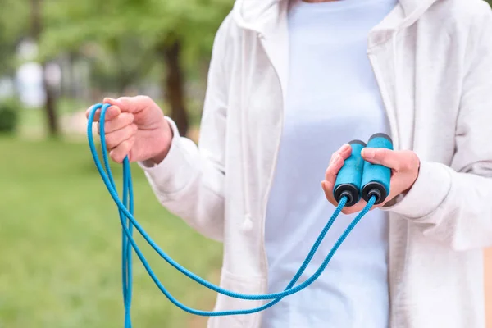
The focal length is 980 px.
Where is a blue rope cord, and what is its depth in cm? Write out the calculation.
Pixel: (129, 239)
Opposite edges: (99, 173), (308, 284)
Apparent size = √((308 − 99)² + (284 − 173)²) = 237 px
Real size ≈ 29.0 cm
Distance from the camera = focal length × real size ÷ apparent size = 980 × 29.0 ÷ 237 = 119.9 cm
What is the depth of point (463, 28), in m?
1.17
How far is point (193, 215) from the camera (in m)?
1.34
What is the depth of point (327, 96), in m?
1.23
